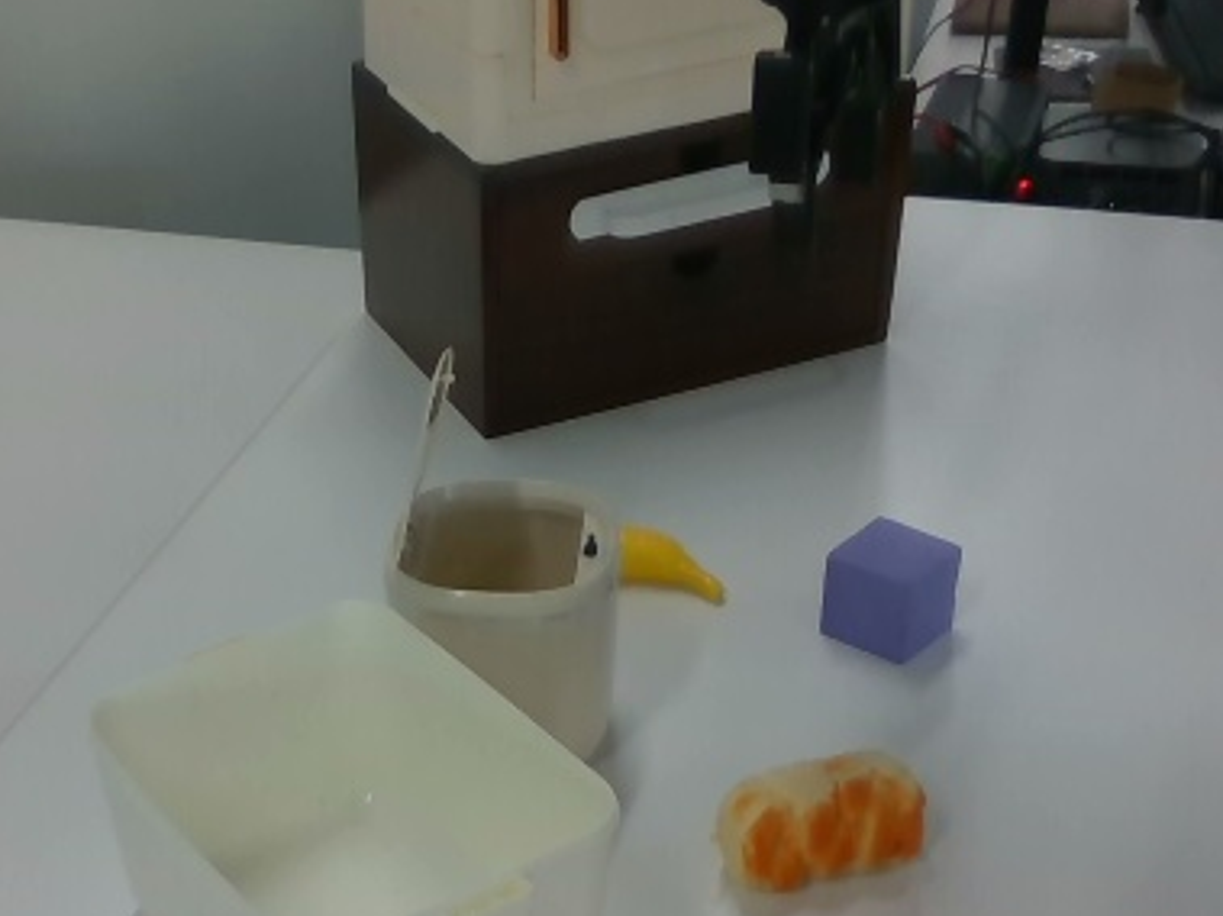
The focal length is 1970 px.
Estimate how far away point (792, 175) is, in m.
0.99
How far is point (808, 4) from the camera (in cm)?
97.2
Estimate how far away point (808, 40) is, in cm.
98.2
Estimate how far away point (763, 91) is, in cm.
97.6
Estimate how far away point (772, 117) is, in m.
0.98
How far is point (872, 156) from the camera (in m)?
1.08
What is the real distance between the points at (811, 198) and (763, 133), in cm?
4.8
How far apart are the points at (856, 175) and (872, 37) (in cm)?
9.7
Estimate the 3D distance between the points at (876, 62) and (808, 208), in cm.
8.9
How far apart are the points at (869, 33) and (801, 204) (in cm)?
9.3
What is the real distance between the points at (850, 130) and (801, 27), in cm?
11.5
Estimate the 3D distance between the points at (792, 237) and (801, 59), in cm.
9.7
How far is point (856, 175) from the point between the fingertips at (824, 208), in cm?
4.3
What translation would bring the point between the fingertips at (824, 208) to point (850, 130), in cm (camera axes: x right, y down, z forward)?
1.8, -4.6, 1.4
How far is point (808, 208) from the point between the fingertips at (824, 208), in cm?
5.4
